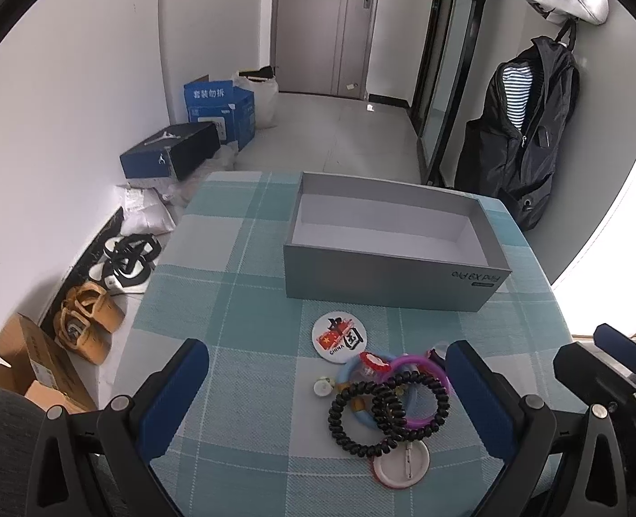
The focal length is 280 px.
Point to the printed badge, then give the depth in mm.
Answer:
[338,336], 204 mm

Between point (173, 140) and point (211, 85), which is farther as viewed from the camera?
point (211, 85)

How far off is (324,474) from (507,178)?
55.4 centimetres

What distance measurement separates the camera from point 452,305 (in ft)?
0.733

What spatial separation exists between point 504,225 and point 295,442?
363 millimetres

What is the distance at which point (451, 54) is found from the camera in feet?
2.858

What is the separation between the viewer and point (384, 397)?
156 mm

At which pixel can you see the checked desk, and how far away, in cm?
(245,274), 24.4 cm

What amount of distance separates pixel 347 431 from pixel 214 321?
0.133 m

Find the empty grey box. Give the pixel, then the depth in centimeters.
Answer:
(396, 270), 19.3 centimeters

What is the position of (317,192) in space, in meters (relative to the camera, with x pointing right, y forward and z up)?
(-0.001, 0.263, 0.064)

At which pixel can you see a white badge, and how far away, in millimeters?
[401, 463], 143 millimeters

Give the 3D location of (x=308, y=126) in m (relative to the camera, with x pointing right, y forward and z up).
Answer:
(-0.061, 1.581, 0.818)

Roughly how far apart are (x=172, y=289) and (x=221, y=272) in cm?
4.9

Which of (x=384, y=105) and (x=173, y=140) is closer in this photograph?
(x=173, y=140)

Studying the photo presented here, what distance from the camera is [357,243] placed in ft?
0.903

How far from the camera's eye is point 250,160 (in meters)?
1.234

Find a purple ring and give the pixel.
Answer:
(417,361)

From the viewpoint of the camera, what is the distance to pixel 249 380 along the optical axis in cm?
18.2

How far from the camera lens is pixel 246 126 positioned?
1.282 metres

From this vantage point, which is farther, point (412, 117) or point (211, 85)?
point (412, 117)

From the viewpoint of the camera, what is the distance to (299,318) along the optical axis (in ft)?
0.721
